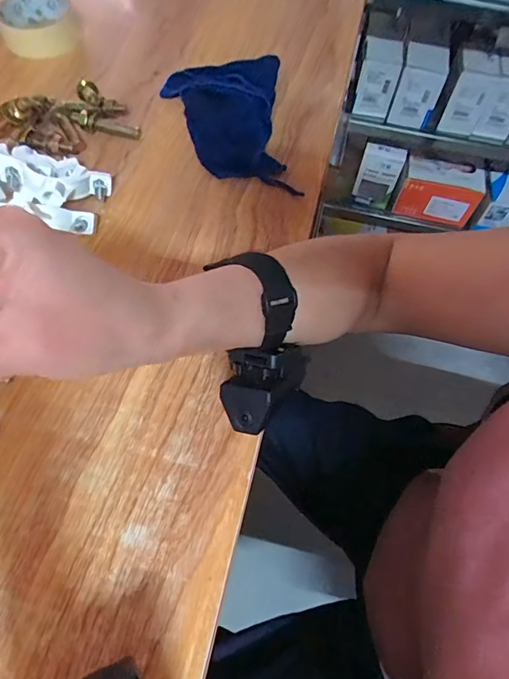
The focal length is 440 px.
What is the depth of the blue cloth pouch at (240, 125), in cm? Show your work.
Opposite edges: (269, 54), (295, 197)
Real size ≈ 14.2 cm
Apparent size = √((295 - 269)² + (197 - 54)²) = 145 px
Distance from the camera = focal length · real size / apparent size = 440 · 14.2 / 145 = 43.1 cm
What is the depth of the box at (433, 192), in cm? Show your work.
Opposite edges: (400, 181), (481, 201)
Real size ≈ 18.2 cm
Apparent size = √((481 - 400)² + (201 - 181)²) = 83 px
Distance from the camera = focal length · real size / apparent size = 440 · 18.2 / 83 = 96.5 cm
